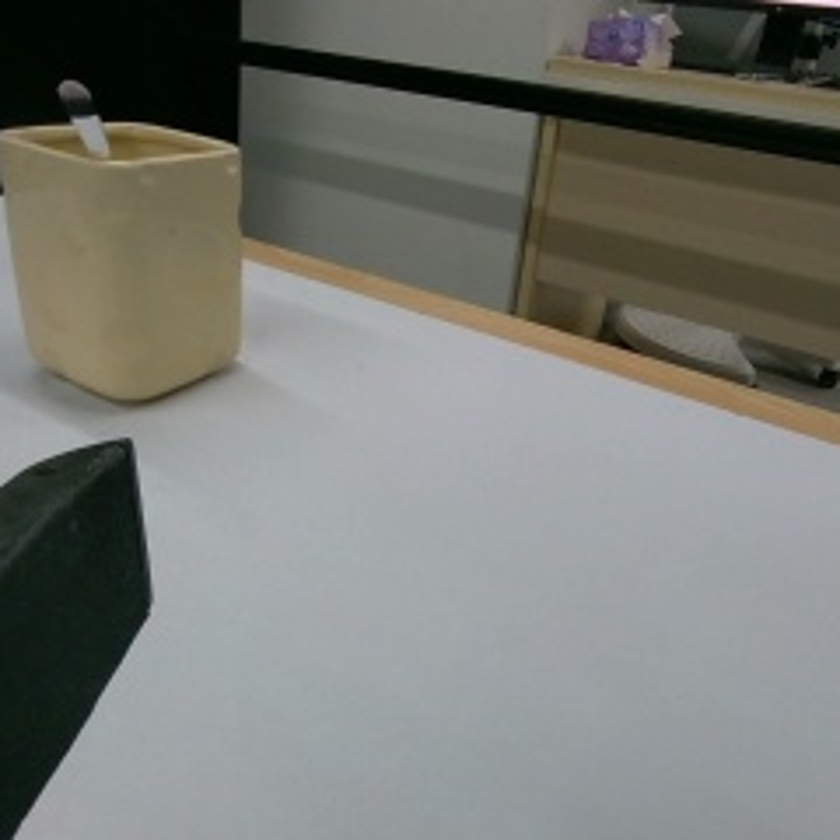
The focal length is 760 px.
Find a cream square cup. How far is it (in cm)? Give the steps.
Position in the image: (124, 264)
Opposite edges: (15, 262), (239, 262)
Span in the image = 239 - 15 = 224 px
True span ≈ 9.5 cm
Depth = focal length * true span / span in the image = 760 * 9.5 / 224 = 32.2 cm
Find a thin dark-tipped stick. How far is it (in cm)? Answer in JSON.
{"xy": [78, 117], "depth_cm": 27.6}
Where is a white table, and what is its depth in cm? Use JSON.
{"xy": [446, 526], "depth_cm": 28.9}
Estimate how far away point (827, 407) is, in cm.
187.4
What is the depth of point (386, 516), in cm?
29.1
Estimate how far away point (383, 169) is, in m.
1.639
